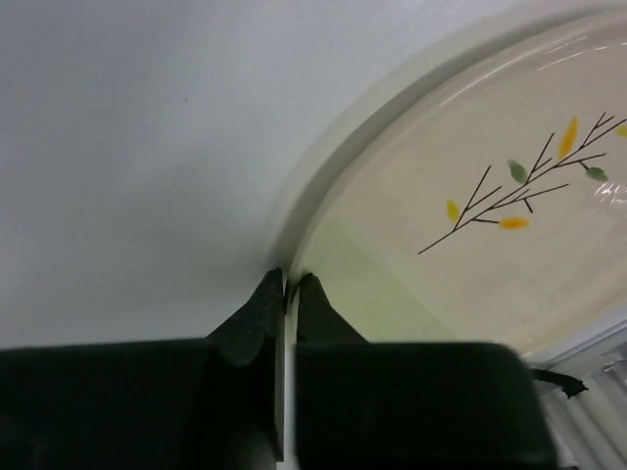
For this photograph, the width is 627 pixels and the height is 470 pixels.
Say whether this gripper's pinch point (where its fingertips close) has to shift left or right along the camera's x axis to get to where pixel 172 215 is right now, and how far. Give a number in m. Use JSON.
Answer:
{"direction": "left", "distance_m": 0.037}

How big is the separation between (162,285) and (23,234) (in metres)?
0.044

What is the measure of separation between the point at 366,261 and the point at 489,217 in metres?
0.051

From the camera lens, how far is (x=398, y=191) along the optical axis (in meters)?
0.130

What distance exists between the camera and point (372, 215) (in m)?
0.135

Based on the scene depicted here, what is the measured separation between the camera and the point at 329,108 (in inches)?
4.16

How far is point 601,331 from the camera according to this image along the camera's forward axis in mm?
275

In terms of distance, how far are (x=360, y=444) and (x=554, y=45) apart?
124mm

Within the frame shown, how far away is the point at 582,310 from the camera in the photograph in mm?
227

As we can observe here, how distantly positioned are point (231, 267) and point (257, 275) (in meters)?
0.011

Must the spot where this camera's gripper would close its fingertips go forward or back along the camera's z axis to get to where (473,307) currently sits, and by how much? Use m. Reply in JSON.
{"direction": "forward", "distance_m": 0.044}

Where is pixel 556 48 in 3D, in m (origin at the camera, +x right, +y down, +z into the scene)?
(0.069, -0.054, 0.110)

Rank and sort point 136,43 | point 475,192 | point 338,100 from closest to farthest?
point 136,43
point 338,100
point 475,192

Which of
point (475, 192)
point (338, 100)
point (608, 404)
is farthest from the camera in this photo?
point (608, 404)

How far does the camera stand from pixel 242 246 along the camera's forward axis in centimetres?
13.2

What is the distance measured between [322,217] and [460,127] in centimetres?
5.3

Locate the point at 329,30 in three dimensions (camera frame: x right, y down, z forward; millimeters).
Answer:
(3, -49, 92)

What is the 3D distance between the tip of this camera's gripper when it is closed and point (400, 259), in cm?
4.1

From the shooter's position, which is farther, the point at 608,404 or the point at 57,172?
the point at 608,404

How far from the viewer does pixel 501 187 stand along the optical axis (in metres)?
0.140

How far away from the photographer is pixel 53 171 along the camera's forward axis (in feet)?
0.322

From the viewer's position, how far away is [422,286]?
17.0 centimetres

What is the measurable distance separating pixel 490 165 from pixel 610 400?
0.898ft

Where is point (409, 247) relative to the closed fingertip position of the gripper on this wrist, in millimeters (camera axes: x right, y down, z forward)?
(43, -14, 1)

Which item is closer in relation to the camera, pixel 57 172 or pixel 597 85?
pixel 57 172

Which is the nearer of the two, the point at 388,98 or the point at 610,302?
the point at 388,98

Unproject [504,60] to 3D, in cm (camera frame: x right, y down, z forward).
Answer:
(5.3, -5.0, 10.8)
